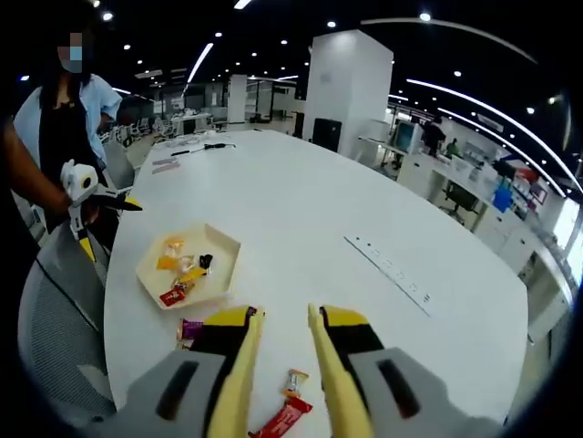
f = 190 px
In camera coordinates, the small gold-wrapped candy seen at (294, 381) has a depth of nineteen centimetres.
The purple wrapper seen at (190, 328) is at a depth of twenty-three centimetres.
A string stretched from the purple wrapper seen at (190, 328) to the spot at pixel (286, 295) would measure seventeen centimetres.
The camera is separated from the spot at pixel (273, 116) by five hundred seventy-five centimetres.
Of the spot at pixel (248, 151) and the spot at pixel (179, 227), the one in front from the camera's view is the spot at pixel (179, 227).
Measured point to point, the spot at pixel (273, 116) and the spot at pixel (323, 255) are six hundred fifty-two centimetres apart.
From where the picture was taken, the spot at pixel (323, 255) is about forty-one centimetres away.
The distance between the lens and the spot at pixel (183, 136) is one hundred thirty-three centimetres.
